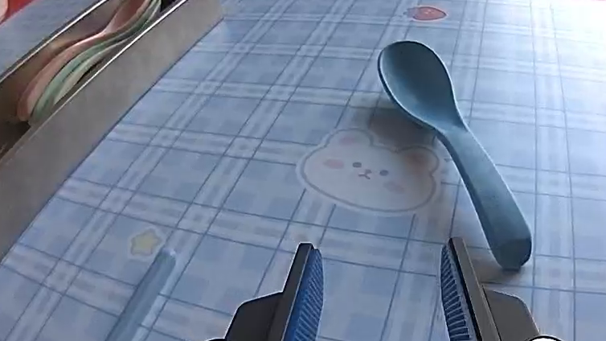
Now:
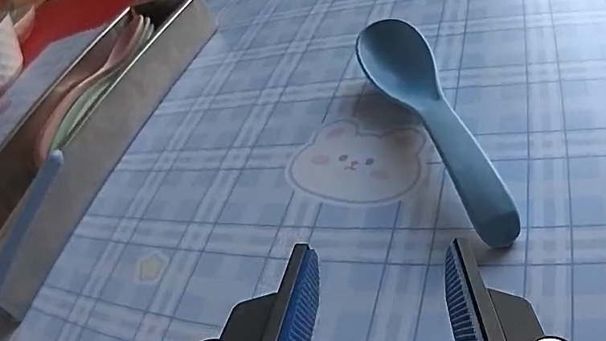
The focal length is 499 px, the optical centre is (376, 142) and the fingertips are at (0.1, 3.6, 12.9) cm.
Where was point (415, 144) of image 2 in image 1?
[430, 164]
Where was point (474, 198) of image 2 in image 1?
[494, 221]
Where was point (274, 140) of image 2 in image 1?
[285, 136]
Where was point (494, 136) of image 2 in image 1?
[506, 168]
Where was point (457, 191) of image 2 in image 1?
[477, 213]
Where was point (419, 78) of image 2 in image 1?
[439, 103]
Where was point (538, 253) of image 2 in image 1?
[544, 278]
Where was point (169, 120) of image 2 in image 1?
[169, 97]
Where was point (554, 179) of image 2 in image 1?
[559, 215]
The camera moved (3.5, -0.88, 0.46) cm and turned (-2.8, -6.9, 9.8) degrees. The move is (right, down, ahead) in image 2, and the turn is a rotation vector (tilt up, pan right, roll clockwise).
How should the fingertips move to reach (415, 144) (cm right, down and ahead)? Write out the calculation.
Match in image 1: (430, 164)
Lens distortion: small
Corrected for the turn = (430, 164) rotated by (2.8, 6.9, -9.8) degrees = (493, 125)
Disparity in x = 493 - 415 = 78 px
Pixels from centre = 493 - 376 = 117 px
Depth = (focal length * move right - pixels from centre * move ahead) / disparity = (499 * 3.5 - 117 * 0.46) / 78 = (1746.5 - 53.82) / 78 = 1692.68 / 78 = 21.7 cm
Right of the camera = (x - centre x) * depth / focal length = (415 - 376) * 21.7 / 499 = 1.7 cm
Down from the camera = (y - centre y) * depth / focal length = (144 - 142) * 21.7 / 499 = 0.1 cm
Offset = (right, down, depth) - fingertips = (1.7, 0.1, 21.7) - (0.1, 3.6, 12.9) = (1.6, -3.5, 8.8) cm
Would closing now pinch that exact spot? no
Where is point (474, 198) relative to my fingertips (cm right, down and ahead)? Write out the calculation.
Match in image 1: (494, 221)
Lens distortion: small
Corrected for the turn = (494, 221) rotated by (2.8, 6.9, -9.8) degrees = (569, 172)
Disparity in x = 569 - 474 = 95 px
Pixels from centre = 569 - 376 = 193 px
Depth = (focal length * move right - pixels from centre * move ahead) / disparity = (499 * 3.5 - 193 * 0.46) / 95 = (1746.5 - 88.78) / 95 = 1657.72 / 95 = 17.4 cm
Right of the camera = (x - centre x) * depth / focal length = (474 - 376) * 17.4 / 499 = 3.4 cm
Down from the camera = (y - centre y) * depth / focal length = (198 - 142) * 17.4 / 499 = 2.0 cm
Offset = (right, down, depth) - fingertips = (3.4, 2.0, 17.4) - (0.1, 3.6, 12.9) = (3.3, -1.6, 4.5) cm
Would closing now pinch that exact spot? no
